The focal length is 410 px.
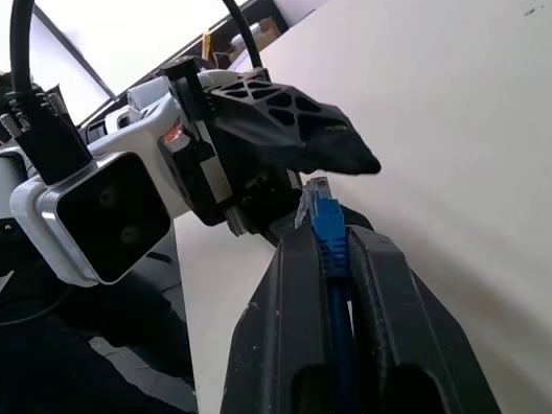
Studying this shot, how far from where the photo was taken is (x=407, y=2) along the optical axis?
478mm

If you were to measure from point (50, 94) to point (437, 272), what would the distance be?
0.19 m

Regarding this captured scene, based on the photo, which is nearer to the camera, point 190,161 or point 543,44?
point 190,161

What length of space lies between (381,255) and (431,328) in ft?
0.05

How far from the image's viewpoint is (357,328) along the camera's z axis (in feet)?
0.25

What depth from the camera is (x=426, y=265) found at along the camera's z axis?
21.5 cm

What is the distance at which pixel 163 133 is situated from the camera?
18.1cm

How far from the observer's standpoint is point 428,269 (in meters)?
0.21

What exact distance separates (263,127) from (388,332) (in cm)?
8.4

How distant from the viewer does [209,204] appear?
0.19 metres

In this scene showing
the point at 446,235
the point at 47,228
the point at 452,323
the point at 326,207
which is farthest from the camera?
the point at 446,235

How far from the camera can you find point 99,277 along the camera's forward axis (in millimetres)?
157

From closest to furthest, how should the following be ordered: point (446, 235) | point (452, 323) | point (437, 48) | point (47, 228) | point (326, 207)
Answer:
point (452, 323) < point (326, 207) < point (47, 228) < point (446, 235) < point (437, 48)

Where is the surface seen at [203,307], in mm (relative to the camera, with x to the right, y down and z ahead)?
(-52, 72, 298)

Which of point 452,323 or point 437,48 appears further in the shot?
point 437,48

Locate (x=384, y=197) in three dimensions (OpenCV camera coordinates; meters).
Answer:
(0.071, -0.007, 0.267)

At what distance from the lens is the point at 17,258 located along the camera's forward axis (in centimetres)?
24.1

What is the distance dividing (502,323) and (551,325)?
18 mm

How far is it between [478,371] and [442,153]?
0.749 feet

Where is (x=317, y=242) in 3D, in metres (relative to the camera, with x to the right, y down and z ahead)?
(0.009, 0.007, 0.086)

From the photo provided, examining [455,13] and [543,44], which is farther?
[455,13]

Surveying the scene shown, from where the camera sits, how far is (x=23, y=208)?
5.92 inches

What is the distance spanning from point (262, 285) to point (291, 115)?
6.6cm
